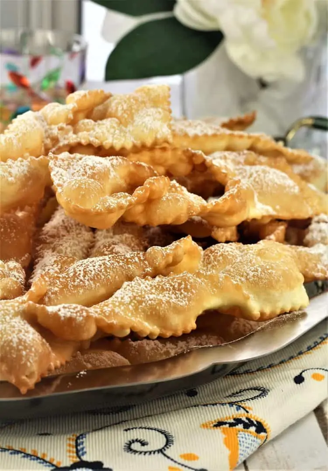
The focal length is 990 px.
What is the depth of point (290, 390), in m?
0.418
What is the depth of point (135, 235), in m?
0.433
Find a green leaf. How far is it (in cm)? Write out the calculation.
Pixel: (159, 50)
Opposite edges: (106, 64), (222, 36)
Size in the image = sqrt((222 - 106)^2 + (64 - 36)^2) = 119 px
Physical size: about 8.5 cm
Depth = focal length * physical size / size in the image = 990 * 8.5 / 119 = 70.7 cm
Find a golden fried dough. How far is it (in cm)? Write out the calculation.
Pixel: (195, 292)
Opposite edges: (42, 323), (327, 273)
Size in the image = sqrt((327 - 42)^2 + (323 - 273)^2) = 289 px
Physical size: about 11.8 cm
Depth = focal length * physical size / size in the image = 990 * 11.8 / 289 = 40.4 cm
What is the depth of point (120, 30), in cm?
72.7
